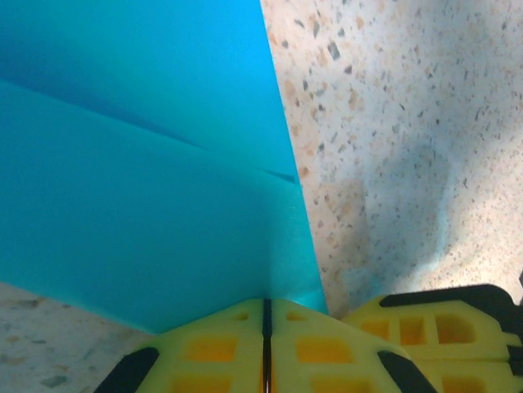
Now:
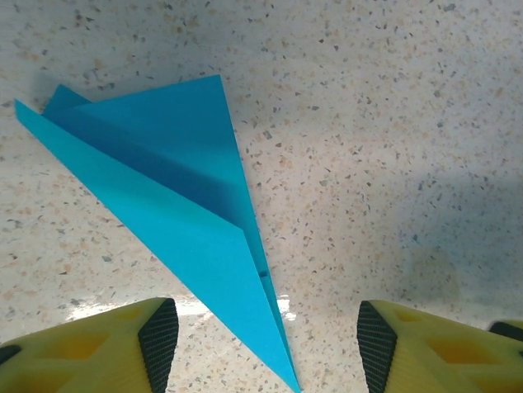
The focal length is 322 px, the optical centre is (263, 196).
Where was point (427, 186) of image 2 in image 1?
[482, 114]
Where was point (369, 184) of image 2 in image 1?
[438, 121]
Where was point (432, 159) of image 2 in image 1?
[490, 77]
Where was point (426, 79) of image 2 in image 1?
out of view
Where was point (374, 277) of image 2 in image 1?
[429, 241]
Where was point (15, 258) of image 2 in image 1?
out of view
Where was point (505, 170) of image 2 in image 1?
out of view
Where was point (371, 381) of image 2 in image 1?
on the gripper
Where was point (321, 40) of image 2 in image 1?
out of view
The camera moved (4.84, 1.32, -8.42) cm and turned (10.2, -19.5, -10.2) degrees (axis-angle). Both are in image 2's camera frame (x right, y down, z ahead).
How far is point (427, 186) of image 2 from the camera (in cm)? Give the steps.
In image 1: (482, 114)
Lens distortion: small
Corrected for the turn = (482, 114) rotated by (-10.2, 19.5, 10.2) degrees = (704, 219)
Parallax in x = 704 - 427 = 277 px
Pixels from centre = 704 - 263 = 441 px
Depth = (focal length * move right - pixels from centre * move ahead) / parallax = (322 * 4.84 - 441 * (-8.42)) / 277 = (1558.48 - (-3713.22)) / 277 = 5271.7 / 277 = 19.0 cm
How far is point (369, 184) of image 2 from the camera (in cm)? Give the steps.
In image 1: (438, 121)
Lens distortion: small
Corrected for the turn = (438, 121) rotated by (-10.2, 19.5, 10.2) degrees = (624, 219)
Parallax in x = 624 - 369 = 255 px
Pixels from centre = 624 - 263 = 361 px
Depth = (focal length * move right - pixels from centre * move ahead) / parallax = (322 * 4.84 - 361 * (-8.42)) / 255 = (1558.48 - (-3039.62)) / 255 = 4598.1 / 255 = 18.0 cm
